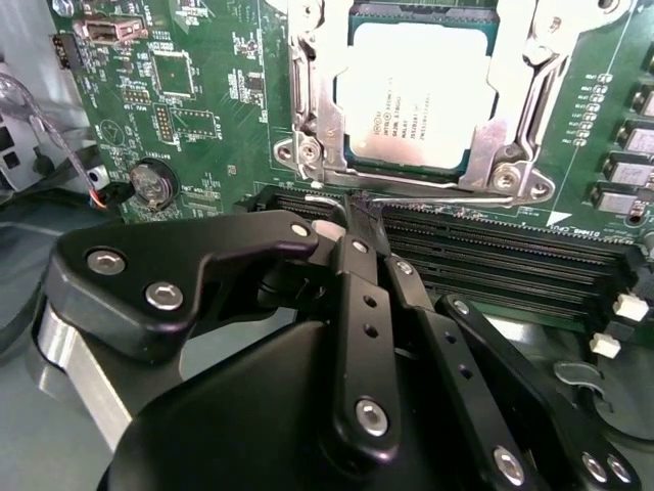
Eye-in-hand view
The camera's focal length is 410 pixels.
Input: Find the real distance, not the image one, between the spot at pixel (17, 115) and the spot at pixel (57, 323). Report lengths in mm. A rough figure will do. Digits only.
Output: 192
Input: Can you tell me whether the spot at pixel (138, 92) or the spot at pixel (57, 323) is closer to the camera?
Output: spot at pixel (57, 323)
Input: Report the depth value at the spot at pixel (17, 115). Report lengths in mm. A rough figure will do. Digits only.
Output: 206
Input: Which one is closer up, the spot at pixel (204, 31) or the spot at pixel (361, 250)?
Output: spot at pixel (361, 250)
